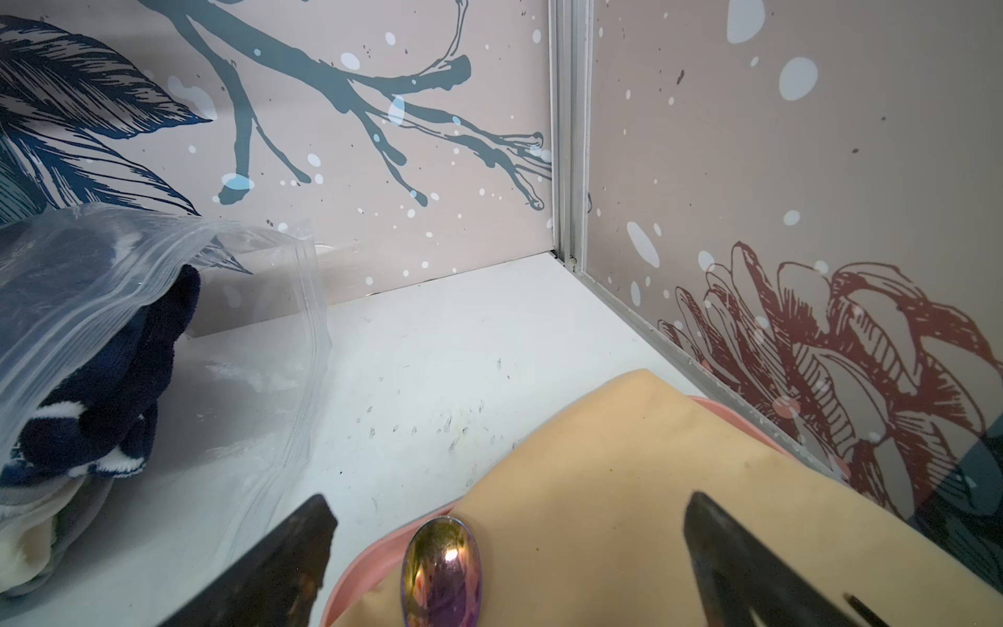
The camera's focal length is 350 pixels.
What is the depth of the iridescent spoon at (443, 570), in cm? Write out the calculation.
Real size ≈ 3.8 cm
Endpoints: (402, 570), (479, 570)
Size in pixels = 479 − 402 = 77 px
Distance = focal length × real size / size in pixels = 350 × 3.8 / 77 = 17.3 cm
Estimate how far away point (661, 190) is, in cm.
36.3
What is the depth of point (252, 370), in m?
0.34
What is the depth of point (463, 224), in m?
0.52
